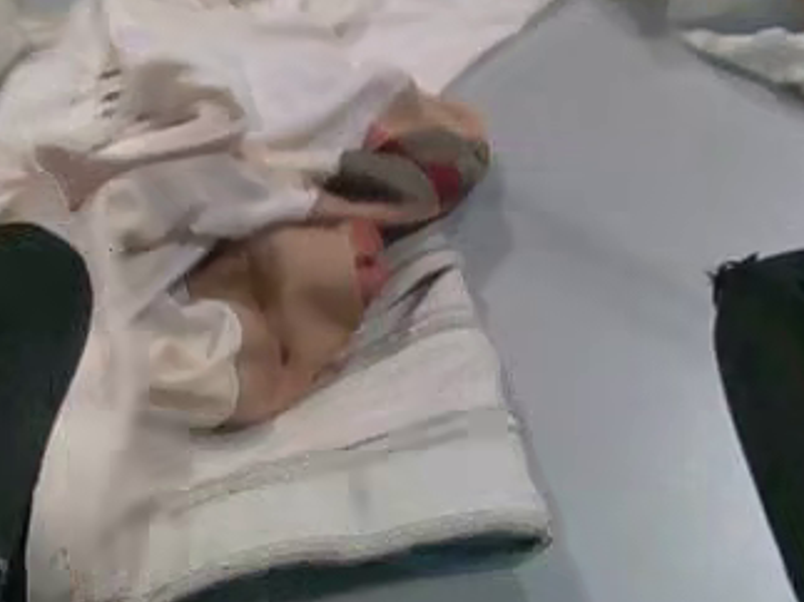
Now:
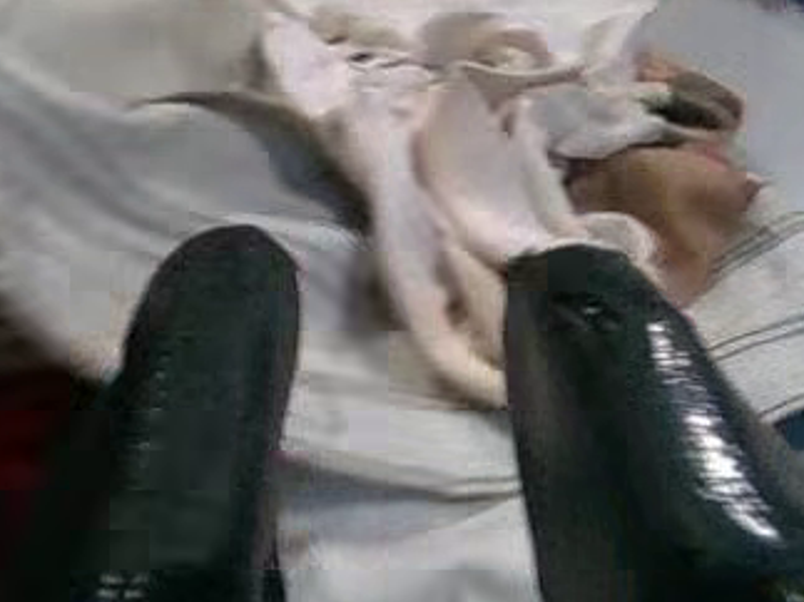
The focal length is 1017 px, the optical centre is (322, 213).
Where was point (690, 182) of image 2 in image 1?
[308, 272]
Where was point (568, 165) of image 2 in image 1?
[210, 242]
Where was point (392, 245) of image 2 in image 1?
out of view
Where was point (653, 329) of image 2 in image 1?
on the gripper
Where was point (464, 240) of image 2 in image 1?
out of view
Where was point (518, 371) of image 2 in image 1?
on the gripper
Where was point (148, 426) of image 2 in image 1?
on the gripper
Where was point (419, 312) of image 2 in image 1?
out of view
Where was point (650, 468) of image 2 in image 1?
on the gripper
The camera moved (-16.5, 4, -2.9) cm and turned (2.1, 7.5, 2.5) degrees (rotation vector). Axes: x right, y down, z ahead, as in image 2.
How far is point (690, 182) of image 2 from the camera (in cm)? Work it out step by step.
Match in image 1: (308, 272)
Lens distortion: small
Without the rotation = (308, 272) rotated by (-2.1, -7.5, -2.5) degrees = (177, 314)
Disparity in x = 177 − 690 = -513 px
Pixels from centre = 177 − 322 = -145 px
Depth = (focal length × move right − pixels from centre × move ahead) / disparity = (1017 × (-16.5) − (-145) × (-2.9)) / (-513) = (-16780.5 − 420.5) / (-513) = -17201 / (-513) = 33.5 cm
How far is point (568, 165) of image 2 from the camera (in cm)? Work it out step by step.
Match in image 1: (210, 242)
Lens distortion: small
Without the rotation = (210, 242) rotated by (-2.1, -7.5, -2.5) degrees = (74, 288)
Disparity in x = 74 − 568 = -494 px
Pixels from centre = 74 − 322 = -248 px
Depth = (focal length × move right − pixels from centre × move ahead) / disparity = (1017 × (-16.5) − (-248) × (-2.9)) / (-494) = (-16780.5 − 719.2) / (-494) = -17499.7 / (-494) = 35.4 cm
